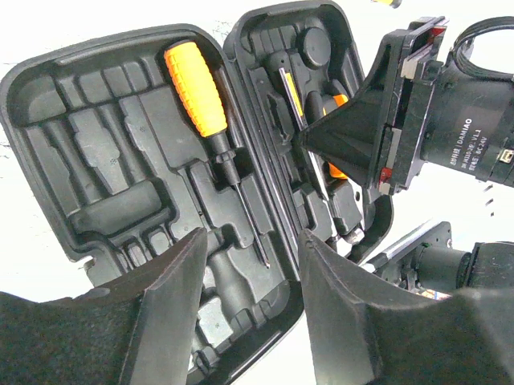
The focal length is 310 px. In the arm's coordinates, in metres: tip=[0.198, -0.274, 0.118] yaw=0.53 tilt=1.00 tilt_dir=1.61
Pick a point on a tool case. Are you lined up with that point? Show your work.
Tool case: at (118, 166)
Going straight down, the gripper lands at: (180, 219)
Gap right in the picture ~ -0.041 m
Gap up in the picture ~ 0.035 m
Picture right, in the arm's axes = (cos(yaw), sin(yaw)) = (cos(0.53), sin(0.53)) = (0.863, 0.506)
Picture up, in the arm's axes = (-sin(yaw), cos(yaw)) = (-0.506, 0.863)
Move = gap right * picture right + gap up * picture up = -0.041 * (0.863, 0.506) + 0.035 * (-0.506, 0.863) = (-0.053, 0.009) m
Target = tip + move = (0.198, -0.274) + (-0.053, 0.009) = (0.145, -0.265) m
Length of the move = sqrt((-0.053)**2 + 0.009**2) = 0.054 m
Lined up (within 0.02 m)? 0.054 >= 0.02, so no
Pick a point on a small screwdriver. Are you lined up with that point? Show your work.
Small screwdriver: at (191, 76)
Going straight down, the gripper lands at: (180, 219)
Gap right in the picture ~ 0.005 m
Gap up in the picture ~ 0.097 m
Picture right, in the arm's axes = (cos(yaw), sin(yaw)) = (cos(0.53), sin(0.53)) = (0.863, 0.506)
Picture up, in the arm's axes = (-sin(yaw), cos(yaw)) = (-0.506, 0.863)
Move = gap right * picture right + gap up * picture up = 0.005 * (0.863, 0.506) + 0.097 * (-0.506, 0.863) = (-0.045, 0.086) m
Target = tip + move = (0.198, -0.274) + (-0.045, 0.086) = (0.153, -0.188) m
Length of the move = sqrt((-0.045)**2 + 0.086**2) = 0.097 m
Lined up (within 0.02 m)? 0.097 >= 0.02, so no
